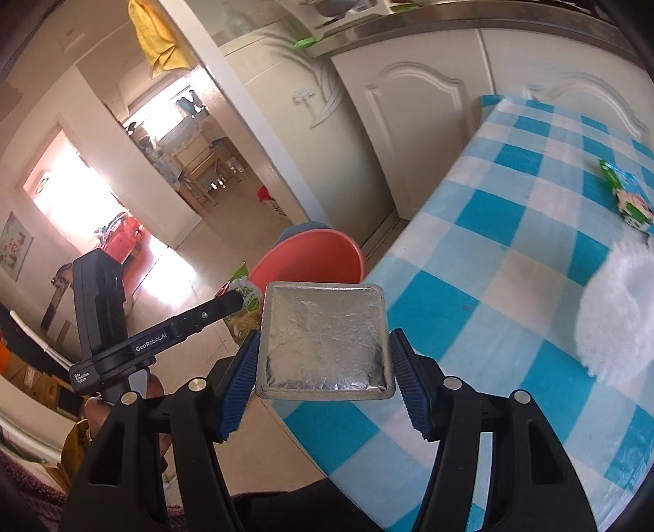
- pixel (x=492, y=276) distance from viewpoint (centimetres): 16.2
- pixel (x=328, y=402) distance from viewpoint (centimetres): 16.2
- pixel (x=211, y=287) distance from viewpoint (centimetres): 147.5
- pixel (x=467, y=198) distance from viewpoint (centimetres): 21.2
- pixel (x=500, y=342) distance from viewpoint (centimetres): 13.4
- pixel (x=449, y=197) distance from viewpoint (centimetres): 22.3
